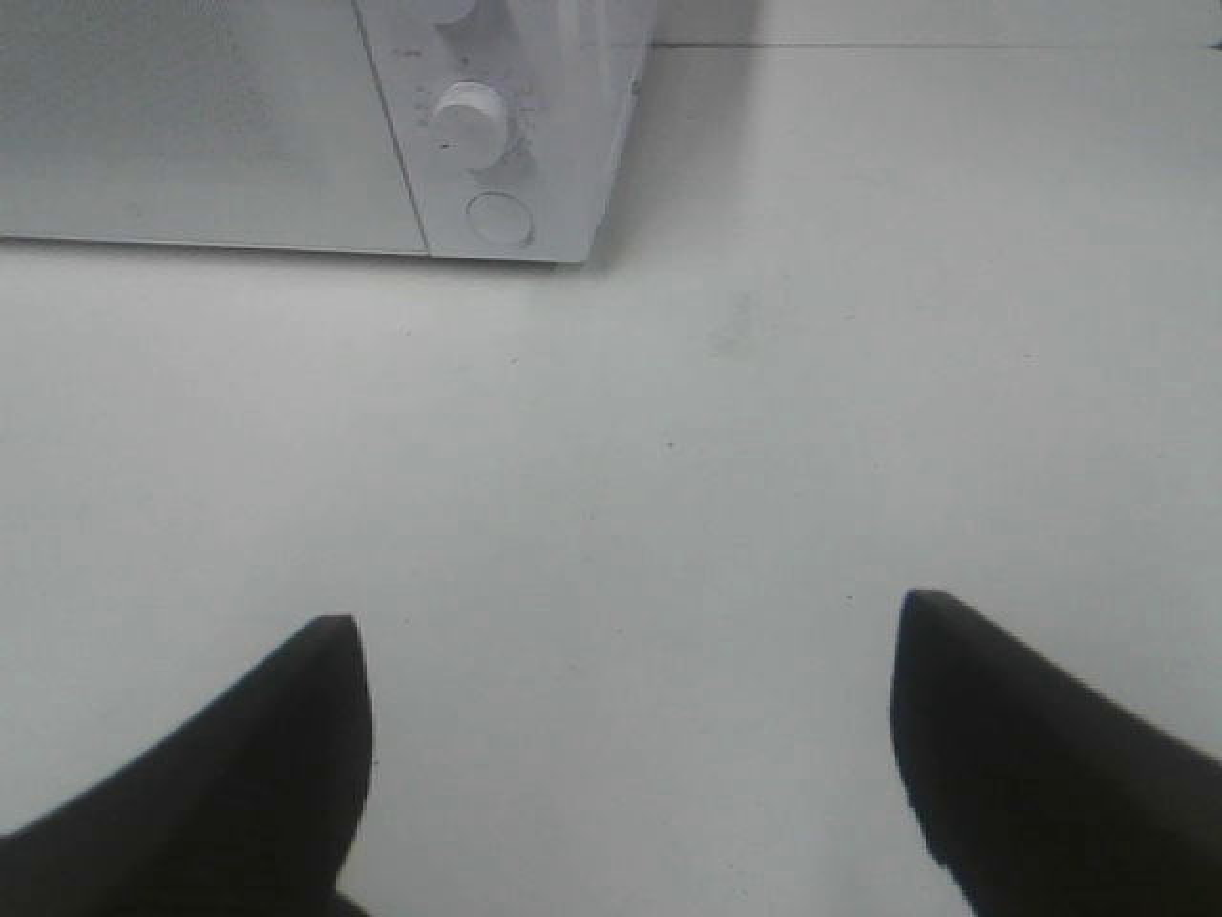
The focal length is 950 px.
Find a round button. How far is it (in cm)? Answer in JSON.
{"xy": [499, 218], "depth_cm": 51.0}
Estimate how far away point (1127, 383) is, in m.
0.473
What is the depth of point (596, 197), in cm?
52.9
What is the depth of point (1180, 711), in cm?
36.7
